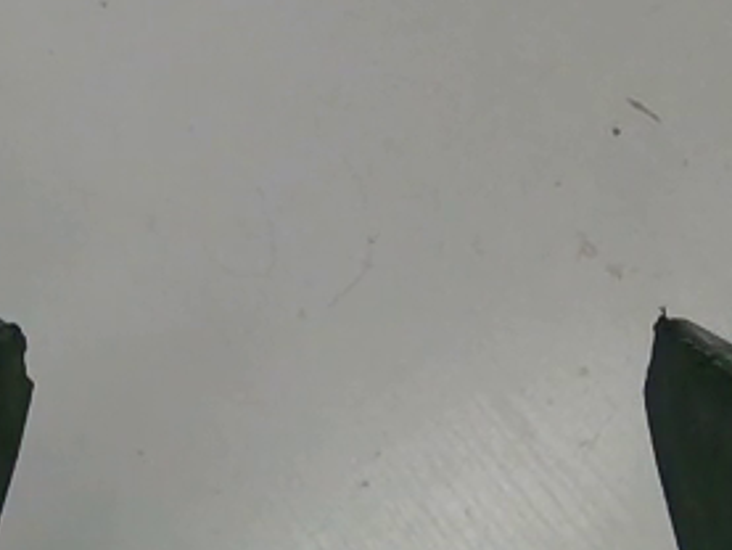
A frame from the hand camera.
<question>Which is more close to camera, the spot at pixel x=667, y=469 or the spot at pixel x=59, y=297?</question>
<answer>The spot at pixel x=667, y=469</answer>
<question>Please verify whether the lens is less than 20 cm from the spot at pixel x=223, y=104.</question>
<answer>No</answer>
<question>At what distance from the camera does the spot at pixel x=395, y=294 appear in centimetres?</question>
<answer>Roughly 37.7 cm</answer>
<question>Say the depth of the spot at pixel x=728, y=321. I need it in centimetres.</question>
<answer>Roughly 38.8 cm</answer>
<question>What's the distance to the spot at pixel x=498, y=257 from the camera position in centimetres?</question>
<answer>Roughly 38.6 cm</answer>
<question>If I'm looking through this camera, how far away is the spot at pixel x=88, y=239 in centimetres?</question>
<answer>Roughly 37.0 cm</answer>
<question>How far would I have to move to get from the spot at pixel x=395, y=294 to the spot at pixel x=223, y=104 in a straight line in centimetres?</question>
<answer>Roughly 10.0 cm</answer>
